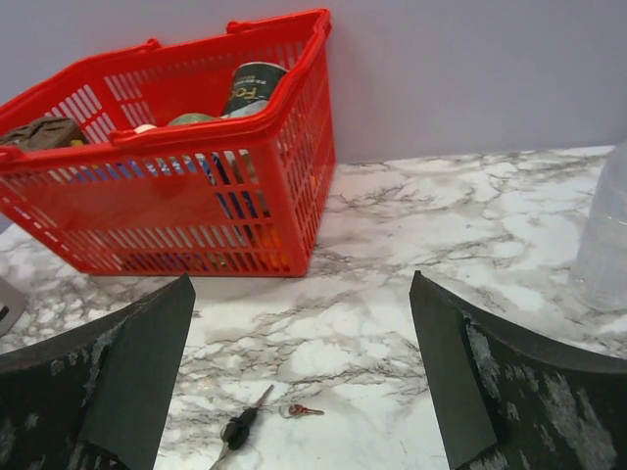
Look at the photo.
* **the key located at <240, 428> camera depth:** 36.2 centimetres.
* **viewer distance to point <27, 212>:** 48.7 centimetres.
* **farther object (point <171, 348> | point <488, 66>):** Point <488, 66>.
